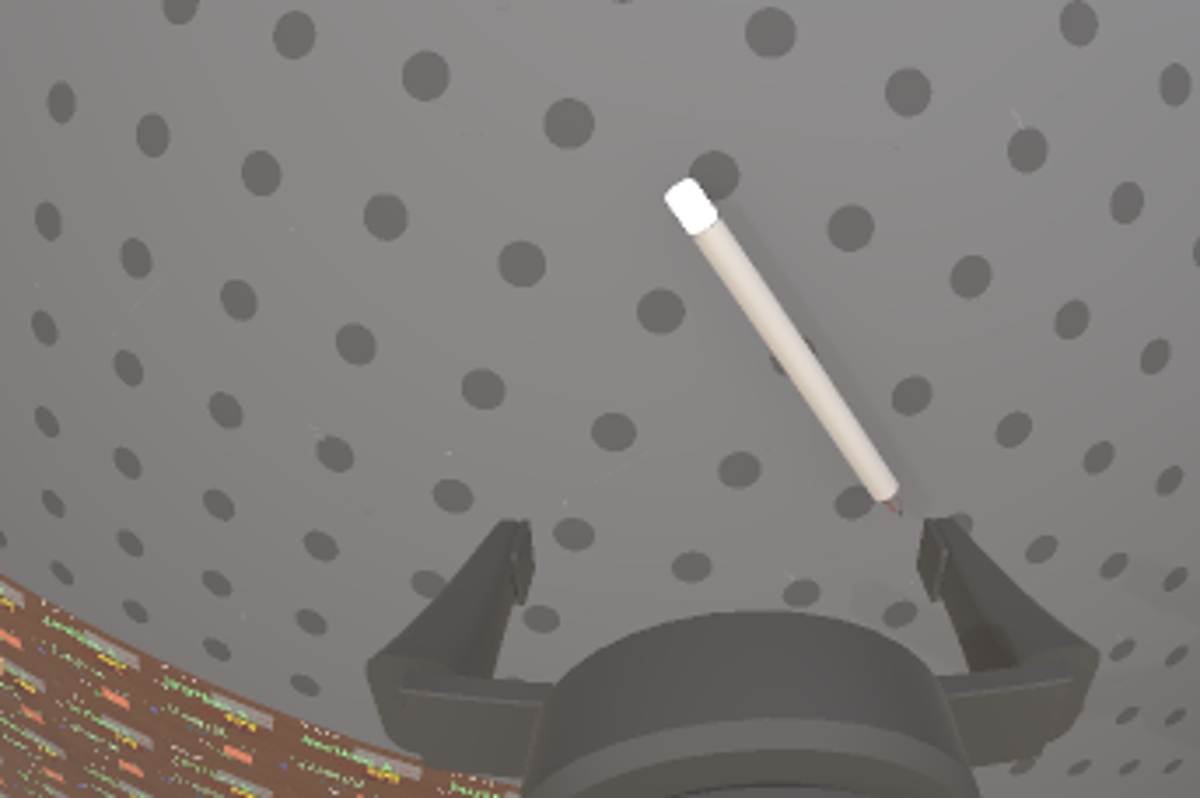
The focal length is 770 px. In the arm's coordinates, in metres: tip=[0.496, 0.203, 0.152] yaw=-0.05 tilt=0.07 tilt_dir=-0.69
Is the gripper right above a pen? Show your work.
Pen: pixel (781, 337)
Spot straight below the gripper: (710, 433)
Offset right in the picture: about 0.019 m
Offset up in the picture: about 0.036 m
Picture right, in the arm's axes = (cos(yaw), sin(yaw)) = (cos(-0.05), sin(-0.05)) = (0.999, -0.050)
Picture up, in the arm's axes = (-sin(yaw), cos(yaw)) = (0.050, 0.999)
Move = offset right * picture right + offset up * picture up = 0.019 * (0.999, -0.050) + 0.036 * (0.050, 0.999) = (0.021, 0.035) m
New position = tip + move = (0.496, 0.203) + (0.021, 0.035) = (0.517, 0.238) m
Length of the move = sqrt(0.021^2 + 0.035^2) = 0.041 m
Lined up (within 0.02 m)? 0.041 >= 0.02, so no
